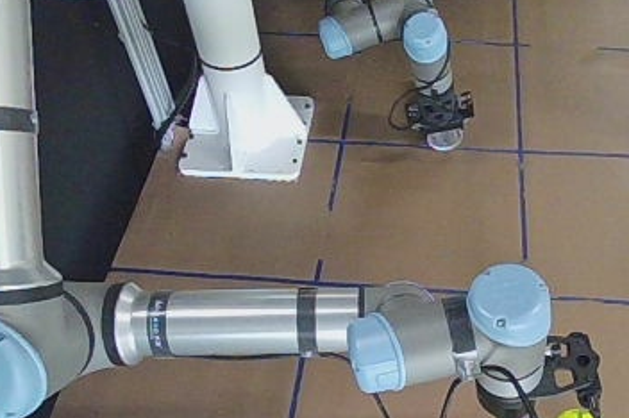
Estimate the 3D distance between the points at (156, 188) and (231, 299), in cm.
77.4
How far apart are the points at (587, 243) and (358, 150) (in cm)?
53.5
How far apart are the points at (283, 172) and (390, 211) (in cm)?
25.4
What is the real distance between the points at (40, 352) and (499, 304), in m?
0.412
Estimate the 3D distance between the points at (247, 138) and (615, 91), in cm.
87.8
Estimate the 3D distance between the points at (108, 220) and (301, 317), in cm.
91.6
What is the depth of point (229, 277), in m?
1.262
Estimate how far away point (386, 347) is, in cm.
61.0
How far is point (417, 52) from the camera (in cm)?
118.8
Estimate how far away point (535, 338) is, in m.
0.609
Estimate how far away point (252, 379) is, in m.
1.133
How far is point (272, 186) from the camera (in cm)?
139.8
